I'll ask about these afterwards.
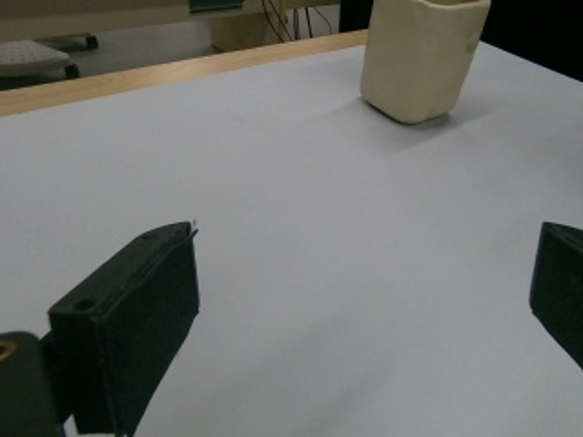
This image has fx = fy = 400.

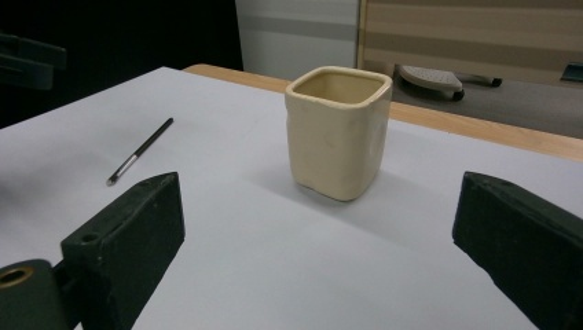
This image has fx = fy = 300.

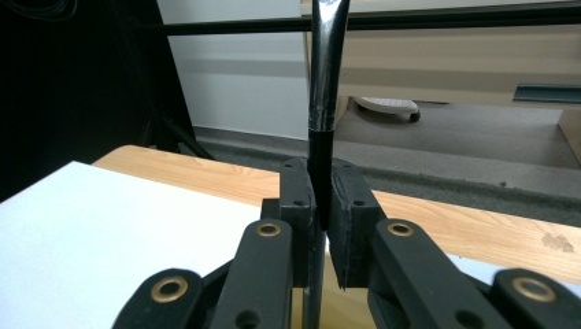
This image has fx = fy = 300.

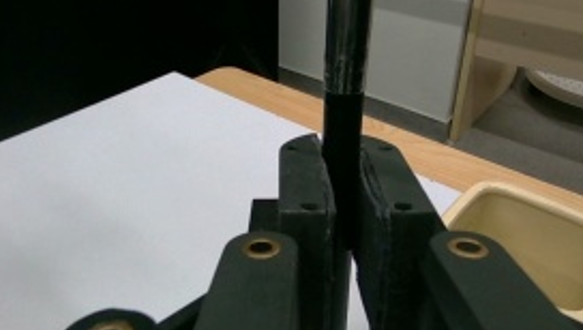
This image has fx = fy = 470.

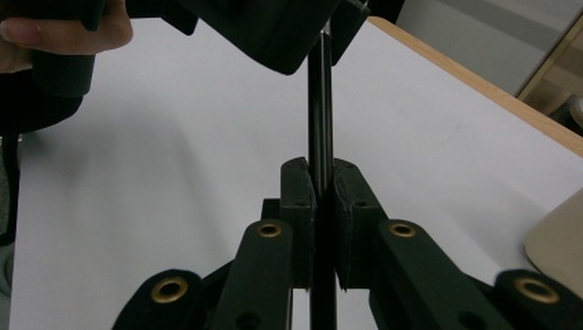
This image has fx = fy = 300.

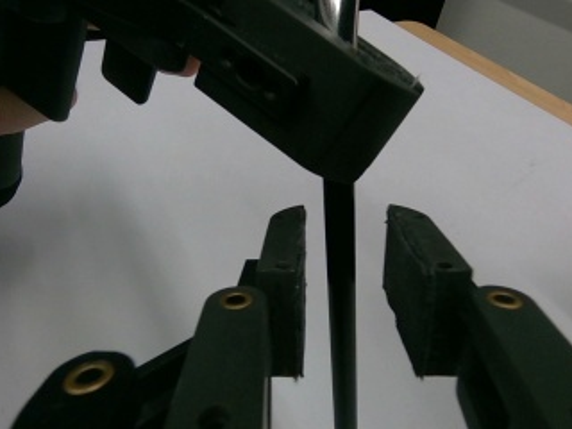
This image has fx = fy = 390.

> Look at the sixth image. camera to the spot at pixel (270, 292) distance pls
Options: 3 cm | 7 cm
7 cm
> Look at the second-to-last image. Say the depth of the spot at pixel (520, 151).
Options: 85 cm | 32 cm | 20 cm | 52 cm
32 cm
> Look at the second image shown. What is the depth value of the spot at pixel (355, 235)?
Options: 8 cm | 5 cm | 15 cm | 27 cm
27 cm
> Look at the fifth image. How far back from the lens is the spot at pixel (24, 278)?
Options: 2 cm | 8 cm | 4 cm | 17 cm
17 cm
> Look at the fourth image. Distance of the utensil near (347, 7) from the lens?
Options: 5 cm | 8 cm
8 cm
